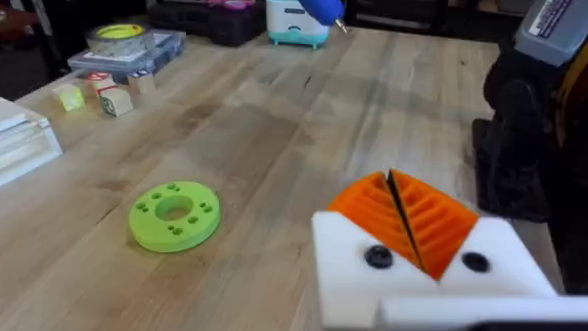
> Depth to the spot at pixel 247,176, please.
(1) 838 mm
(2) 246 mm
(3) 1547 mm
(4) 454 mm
(4)
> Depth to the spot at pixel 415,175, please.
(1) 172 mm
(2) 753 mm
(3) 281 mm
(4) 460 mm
(4)
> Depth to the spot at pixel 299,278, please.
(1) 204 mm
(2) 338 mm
(2)
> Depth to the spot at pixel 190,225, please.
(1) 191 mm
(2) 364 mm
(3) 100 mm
(2)
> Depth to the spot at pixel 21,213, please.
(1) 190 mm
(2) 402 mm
(2)
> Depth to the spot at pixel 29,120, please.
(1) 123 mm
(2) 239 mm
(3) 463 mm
(3)
